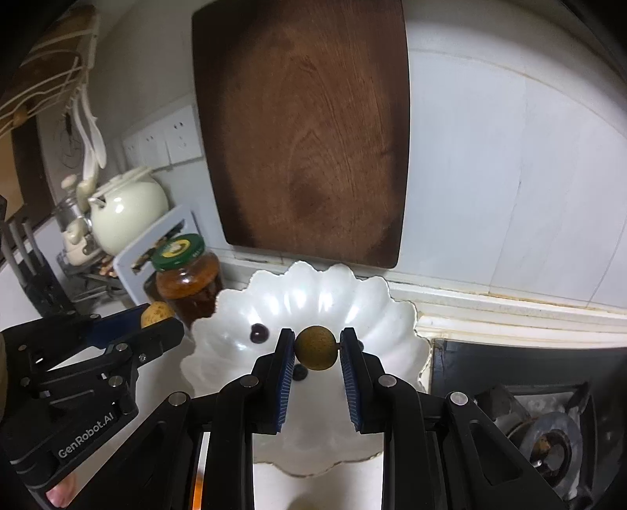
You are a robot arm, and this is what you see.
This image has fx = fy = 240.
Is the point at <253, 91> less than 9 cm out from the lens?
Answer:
No
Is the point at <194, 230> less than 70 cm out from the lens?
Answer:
Yes
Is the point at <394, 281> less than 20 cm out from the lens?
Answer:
No
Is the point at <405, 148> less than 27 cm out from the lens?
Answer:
Yes
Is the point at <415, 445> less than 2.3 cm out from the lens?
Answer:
No
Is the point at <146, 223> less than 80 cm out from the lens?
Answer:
Yes
